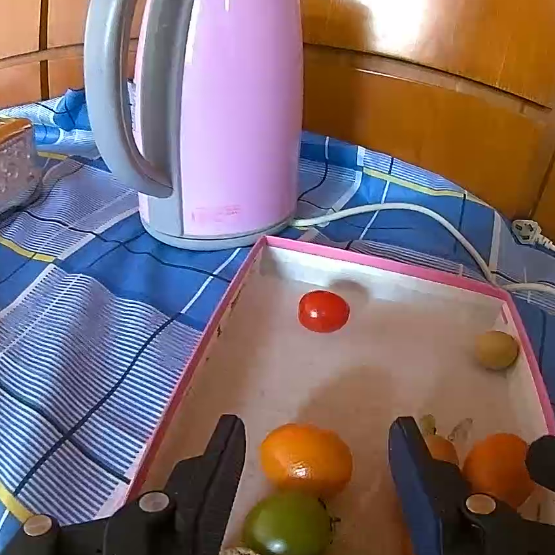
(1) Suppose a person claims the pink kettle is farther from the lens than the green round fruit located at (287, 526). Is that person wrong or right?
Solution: right
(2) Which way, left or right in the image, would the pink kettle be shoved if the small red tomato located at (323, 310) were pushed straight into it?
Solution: left
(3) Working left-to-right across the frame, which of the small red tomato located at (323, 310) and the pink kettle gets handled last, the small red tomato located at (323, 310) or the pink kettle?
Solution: the small red tomato
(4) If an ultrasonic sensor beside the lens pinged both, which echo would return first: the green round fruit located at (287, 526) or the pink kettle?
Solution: the green round fruit
